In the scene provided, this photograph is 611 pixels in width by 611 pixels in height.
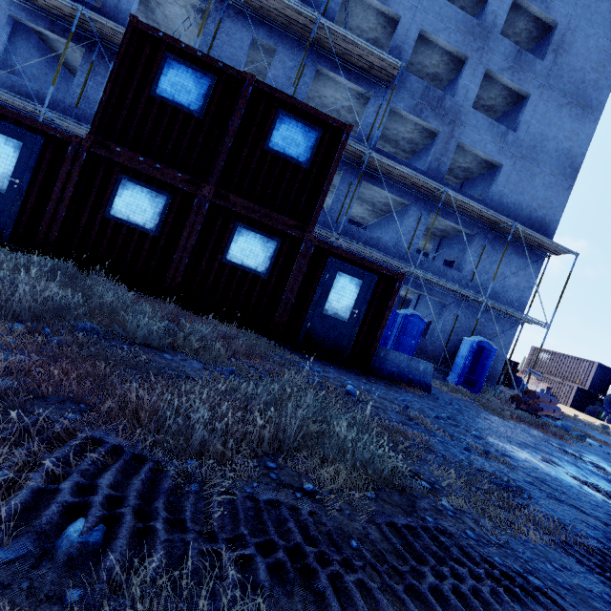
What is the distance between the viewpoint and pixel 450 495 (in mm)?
2742

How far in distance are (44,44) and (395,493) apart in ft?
74.8

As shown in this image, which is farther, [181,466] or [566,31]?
[566,31]

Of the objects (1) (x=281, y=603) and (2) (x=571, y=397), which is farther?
(2) (x=571, y=397)

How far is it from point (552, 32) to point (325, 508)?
82.9ft

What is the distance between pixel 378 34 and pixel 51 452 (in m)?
22.4

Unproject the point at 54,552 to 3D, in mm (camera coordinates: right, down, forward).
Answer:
(-903, 889, 1101)

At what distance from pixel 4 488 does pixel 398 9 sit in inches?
830

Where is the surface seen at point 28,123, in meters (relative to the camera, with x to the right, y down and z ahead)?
(-5.35, -3.51, 5.89)

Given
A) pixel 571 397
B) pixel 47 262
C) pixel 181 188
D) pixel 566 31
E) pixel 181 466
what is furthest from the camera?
pixel 571 397

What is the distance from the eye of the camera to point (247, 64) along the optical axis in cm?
1688

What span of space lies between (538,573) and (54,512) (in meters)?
2.92

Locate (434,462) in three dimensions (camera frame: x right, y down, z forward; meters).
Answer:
(1.44, 1.75, 3.41)

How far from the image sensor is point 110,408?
2037 millimetres

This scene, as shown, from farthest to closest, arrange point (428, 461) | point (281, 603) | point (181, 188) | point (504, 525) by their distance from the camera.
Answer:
1. point (181, 188)
2. point (428, 461)
3. point (504, 525)
4. point (281, 603)

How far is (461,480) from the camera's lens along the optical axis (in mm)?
3041

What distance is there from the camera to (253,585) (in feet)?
4.10

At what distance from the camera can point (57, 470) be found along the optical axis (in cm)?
141

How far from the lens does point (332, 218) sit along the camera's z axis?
1509 cm

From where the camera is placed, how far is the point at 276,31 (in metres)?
14.0

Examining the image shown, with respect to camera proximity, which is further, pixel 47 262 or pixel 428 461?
pixel 47 262

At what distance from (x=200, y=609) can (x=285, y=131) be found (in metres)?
7.45

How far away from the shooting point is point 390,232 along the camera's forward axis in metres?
18.3
